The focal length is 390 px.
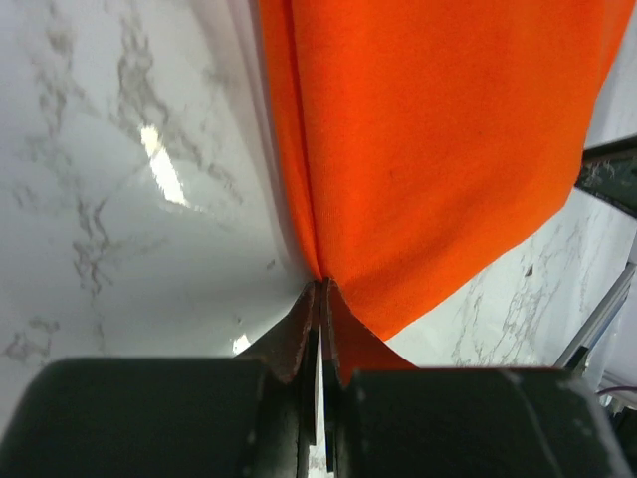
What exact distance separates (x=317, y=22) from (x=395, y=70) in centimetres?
3.8

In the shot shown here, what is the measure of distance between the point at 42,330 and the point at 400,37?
14.0 centimetres

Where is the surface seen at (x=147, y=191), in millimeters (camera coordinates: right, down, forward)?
(-46, -13, 102)

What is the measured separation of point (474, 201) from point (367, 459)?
18.6 centimetres

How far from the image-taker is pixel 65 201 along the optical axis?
0.09 meters

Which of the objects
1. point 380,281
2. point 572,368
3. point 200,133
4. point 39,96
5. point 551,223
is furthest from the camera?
point 572,368

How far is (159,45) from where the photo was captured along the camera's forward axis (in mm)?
93

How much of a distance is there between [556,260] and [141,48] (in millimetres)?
374

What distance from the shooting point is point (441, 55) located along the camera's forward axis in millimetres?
151

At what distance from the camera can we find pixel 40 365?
9.8cm

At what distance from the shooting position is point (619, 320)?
2.361 feet

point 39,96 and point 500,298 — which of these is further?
point 500,298

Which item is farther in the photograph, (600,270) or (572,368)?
(572,368)

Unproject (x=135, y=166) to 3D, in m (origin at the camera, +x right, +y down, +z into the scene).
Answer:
(-0.048, -0.019, 0.098)

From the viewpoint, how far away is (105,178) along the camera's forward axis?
3.72 inches

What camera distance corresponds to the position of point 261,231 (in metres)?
0.13

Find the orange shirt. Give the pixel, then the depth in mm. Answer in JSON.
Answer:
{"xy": [438, 139], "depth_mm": 166}

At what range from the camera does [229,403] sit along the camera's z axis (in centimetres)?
3.2
